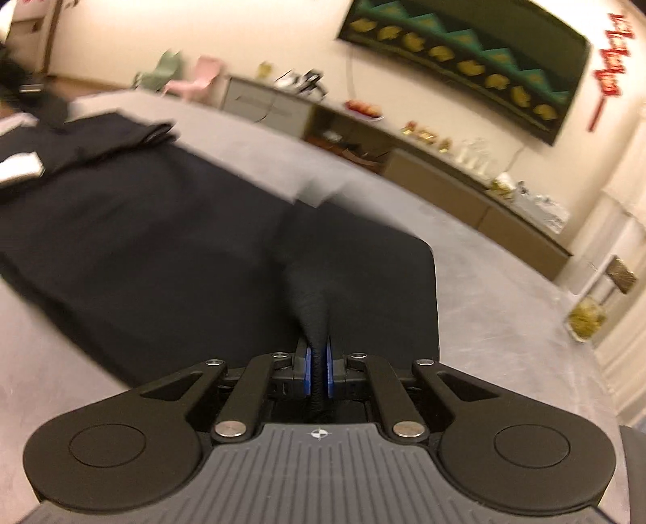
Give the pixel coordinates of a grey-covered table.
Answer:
(504,282)

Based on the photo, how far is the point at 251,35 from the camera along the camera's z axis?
1641mm

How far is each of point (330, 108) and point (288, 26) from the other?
815 mm

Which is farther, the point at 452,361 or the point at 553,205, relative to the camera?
the point at 553,205

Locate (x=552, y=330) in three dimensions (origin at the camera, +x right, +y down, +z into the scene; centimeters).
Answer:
(36.0, 9.5, 35.1)

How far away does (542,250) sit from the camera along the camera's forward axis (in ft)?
4.182

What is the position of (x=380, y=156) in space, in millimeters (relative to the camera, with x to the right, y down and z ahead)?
(371, -660, 1664)

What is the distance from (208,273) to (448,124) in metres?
1.783

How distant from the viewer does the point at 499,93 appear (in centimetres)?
122.9

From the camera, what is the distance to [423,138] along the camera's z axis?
61.39 inches

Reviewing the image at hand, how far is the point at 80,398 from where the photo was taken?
0.365ft

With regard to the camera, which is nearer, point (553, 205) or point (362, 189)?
point (362, 189)

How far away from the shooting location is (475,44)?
1137 mm

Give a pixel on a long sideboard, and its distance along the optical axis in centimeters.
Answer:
[436, 169], 136.2 centimeters

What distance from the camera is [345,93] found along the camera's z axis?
5.452 feet

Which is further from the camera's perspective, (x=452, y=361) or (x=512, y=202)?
(x=512, y=202)

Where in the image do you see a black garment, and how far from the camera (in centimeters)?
(161, 225), 23.2 centimeters

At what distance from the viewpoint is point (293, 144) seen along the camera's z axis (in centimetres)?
54.8

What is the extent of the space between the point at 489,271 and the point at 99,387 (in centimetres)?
48.5

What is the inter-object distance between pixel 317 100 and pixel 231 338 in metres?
1.640
